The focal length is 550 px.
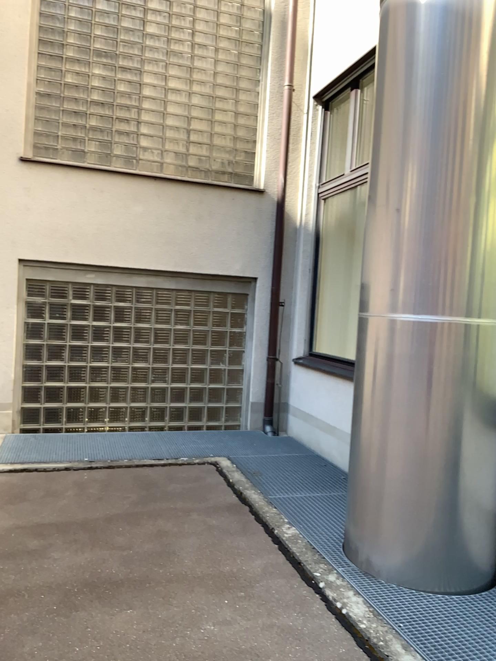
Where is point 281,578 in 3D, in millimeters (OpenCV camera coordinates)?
(163, 1253, 2781)

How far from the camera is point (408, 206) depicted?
2703mm

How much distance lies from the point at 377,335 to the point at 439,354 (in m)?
0.32

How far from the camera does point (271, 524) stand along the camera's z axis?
342cm

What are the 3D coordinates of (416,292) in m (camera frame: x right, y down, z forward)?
(0.81, -0.18, 2.70)

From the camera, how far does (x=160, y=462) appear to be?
460cm

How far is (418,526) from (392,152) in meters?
1.84

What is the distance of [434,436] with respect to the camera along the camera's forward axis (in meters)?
2.67

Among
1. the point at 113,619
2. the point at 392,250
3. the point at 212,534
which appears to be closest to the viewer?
the point at 113,619

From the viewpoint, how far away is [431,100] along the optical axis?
2660mm

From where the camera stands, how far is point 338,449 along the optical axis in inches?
194

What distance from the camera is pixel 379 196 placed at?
2.85 meters

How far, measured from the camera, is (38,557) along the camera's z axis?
2.90 metres

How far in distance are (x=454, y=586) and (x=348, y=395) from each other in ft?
7.75

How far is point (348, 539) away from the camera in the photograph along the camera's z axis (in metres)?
3.05

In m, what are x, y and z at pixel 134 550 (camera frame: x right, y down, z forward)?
(-0.63, 1.21, 3.04)

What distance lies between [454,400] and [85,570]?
2.01 meters

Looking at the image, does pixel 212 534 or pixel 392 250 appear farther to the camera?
pixel 212 534

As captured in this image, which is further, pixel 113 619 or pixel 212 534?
pixel 212 534

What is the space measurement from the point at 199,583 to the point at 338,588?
26.5 inches

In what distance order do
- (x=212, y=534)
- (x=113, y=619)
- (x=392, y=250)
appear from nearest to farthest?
(x=113, y=619) → (x=392, y=250) → (x=212, y=534)

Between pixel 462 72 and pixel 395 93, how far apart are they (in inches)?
12.6
